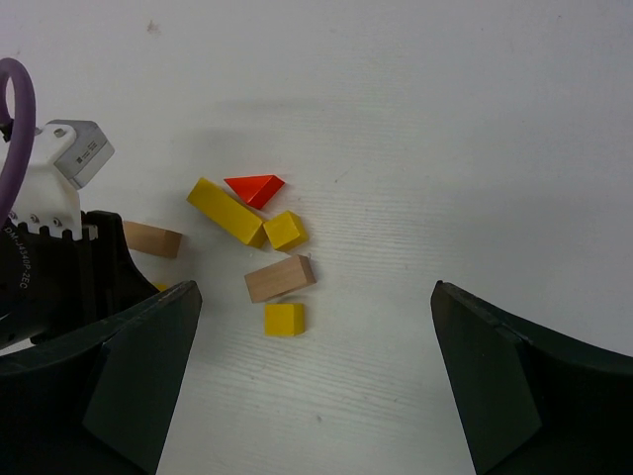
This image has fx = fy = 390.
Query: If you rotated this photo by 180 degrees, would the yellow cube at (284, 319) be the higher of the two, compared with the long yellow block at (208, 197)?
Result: Yes
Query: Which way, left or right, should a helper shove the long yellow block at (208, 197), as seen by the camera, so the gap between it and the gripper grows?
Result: Left
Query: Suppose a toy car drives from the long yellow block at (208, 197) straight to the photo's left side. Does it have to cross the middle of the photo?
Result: No
